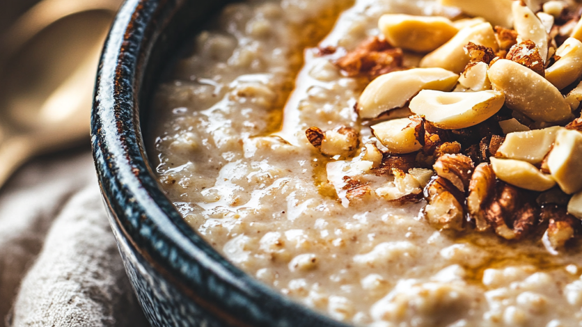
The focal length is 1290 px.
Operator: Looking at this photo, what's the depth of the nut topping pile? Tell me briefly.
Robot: Somewhere near 8.2 inches.
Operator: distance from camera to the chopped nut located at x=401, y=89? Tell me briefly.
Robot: 8.6 inches or so.
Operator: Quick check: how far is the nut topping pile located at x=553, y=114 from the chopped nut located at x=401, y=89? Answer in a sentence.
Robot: The distance is about 1.0 inches.
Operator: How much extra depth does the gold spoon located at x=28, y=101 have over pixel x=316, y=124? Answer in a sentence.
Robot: It's 3.1 inches farther away.
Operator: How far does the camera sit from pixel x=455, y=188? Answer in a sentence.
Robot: I'd estimate 8.1 inches.
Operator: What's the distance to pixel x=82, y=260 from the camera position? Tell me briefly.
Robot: Around 9.1 inches.
